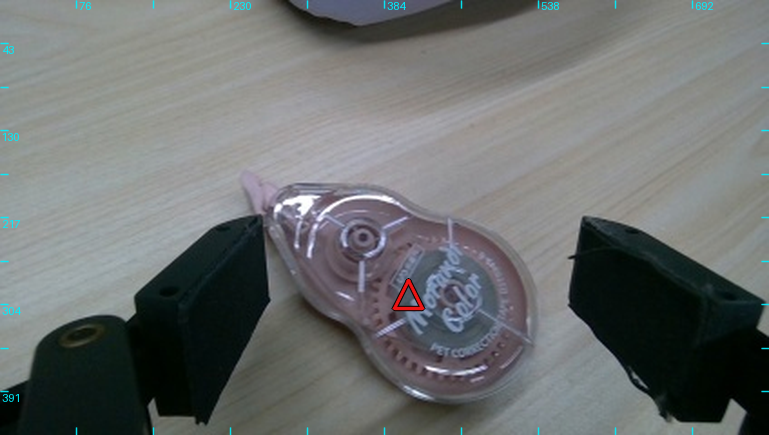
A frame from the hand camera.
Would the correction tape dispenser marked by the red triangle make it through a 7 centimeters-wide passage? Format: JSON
{"value": true}

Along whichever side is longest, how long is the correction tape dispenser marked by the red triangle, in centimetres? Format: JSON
{"value_cm": 8.0}

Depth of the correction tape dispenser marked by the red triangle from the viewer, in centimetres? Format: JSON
{"value_cm": 10.9}

